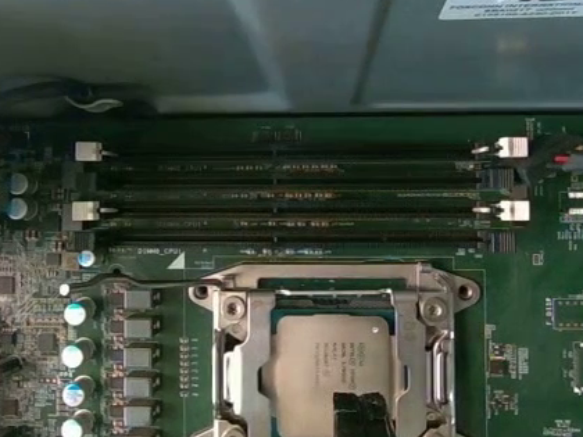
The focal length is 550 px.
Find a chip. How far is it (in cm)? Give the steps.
Pixel: (325, 353)
Edges: (263, 378), (392, 378)
Apparent size = 392 - 263 = 129 px
True size ≈ 4.4 cm
Depth = focal length × true size / apparent size = 550 × 4.4 / 129 = 18.8 cm
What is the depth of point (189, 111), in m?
0.20
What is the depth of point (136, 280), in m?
0.20
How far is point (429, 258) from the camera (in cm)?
19.5
